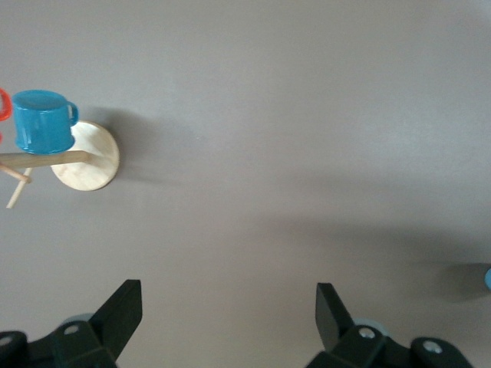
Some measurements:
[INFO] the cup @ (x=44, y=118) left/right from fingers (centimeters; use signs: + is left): +26.6
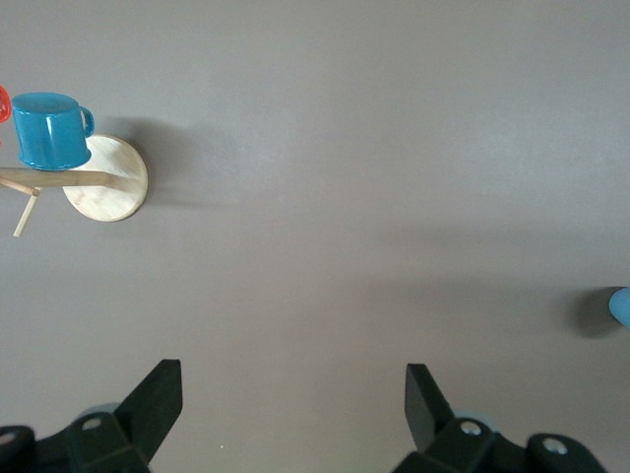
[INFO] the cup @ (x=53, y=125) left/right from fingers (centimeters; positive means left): +28.8
